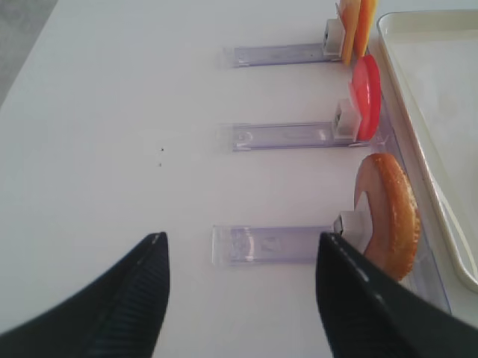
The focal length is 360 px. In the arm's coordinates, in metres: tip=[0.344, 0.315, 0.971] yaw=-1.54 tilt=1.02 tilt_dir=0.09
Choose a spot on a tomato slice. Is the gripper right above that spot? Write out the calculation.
Tomato slice: pixel (366, 89)
Spot straight below the gripper: (268, 353)
Offset right in the image ≈ 0.105 m
Offset up in the image ≈ 0.201 m
Image right, in the arm's axes = (cos(yaw), sin(yaw)) = (cos(-1.54), sin(-1.54)) = (0.031, -1.000)
Image up, in the arm's axes = (-sin(yaw), cos(yaw)) = (1.000, 0.031)
Move = offset right · image right + offset up · image up = 0.105 · (0.031, -1.000) + 0.201 · (1.000, 0.031) = (0.204, -0.099) m
Goal = tip + move = (0.344, 0.315) + (0.204, -0.099) = (0.548, 0.216) m
Length of the move = √(0.204² + (-0.099)²) = 0.227 m
Lined up (within 0.02 m)? 0.227 ≥ 0.02, so no
